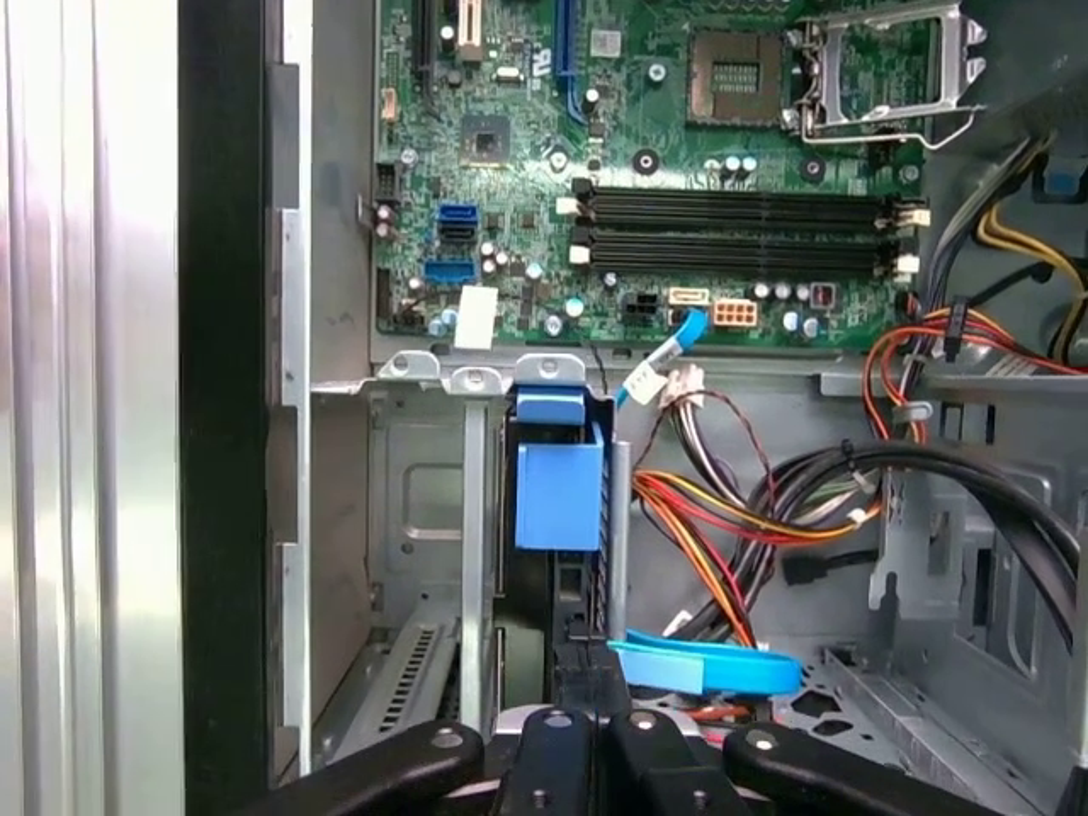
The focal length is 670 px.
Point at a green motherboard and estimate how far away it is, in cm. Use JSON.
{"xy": [590, 160], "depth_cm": 30.0}
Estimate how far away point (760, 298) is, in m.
0.302
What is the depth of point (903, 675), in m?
0.312
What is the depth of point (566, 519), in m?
0.168
